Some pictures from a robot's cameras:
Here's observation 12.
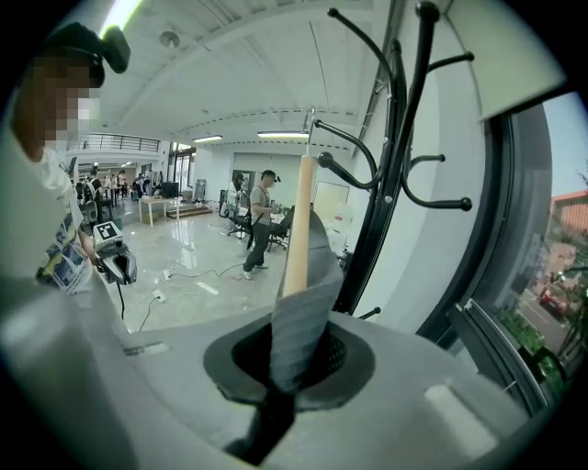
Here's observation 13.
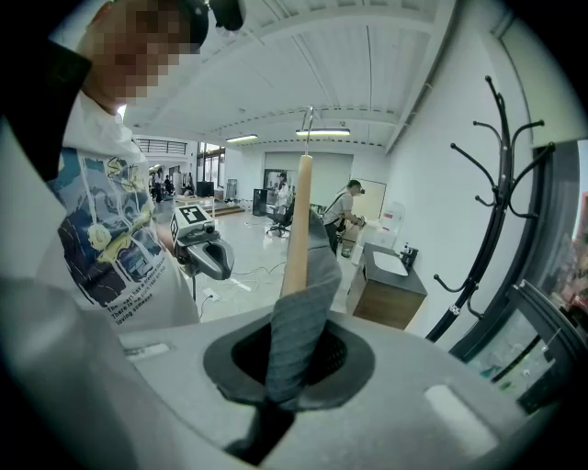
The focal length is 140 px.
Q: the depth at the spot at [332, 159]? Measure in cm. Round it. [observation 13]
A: approximately 403 centimetres
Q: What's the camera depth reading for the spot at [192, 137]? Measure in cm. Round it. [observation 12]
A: approximately 352 centimetres
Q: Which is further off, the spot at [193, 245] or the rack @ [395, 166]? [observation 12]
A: the spot at [193, 245]
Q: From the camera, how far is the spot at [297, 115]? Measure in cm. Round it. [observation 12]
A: approximately 226 centimetres
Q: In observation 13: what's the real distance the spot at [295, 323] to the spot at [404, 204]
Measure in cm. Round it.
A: approximately 240 centimetres
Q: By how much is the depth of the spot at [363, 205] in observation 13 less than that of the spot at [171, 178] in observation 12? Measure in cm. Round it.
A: 59 centimetres
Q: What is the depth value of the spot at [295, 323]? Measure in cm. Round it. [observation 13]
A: approximately 7 centimetres
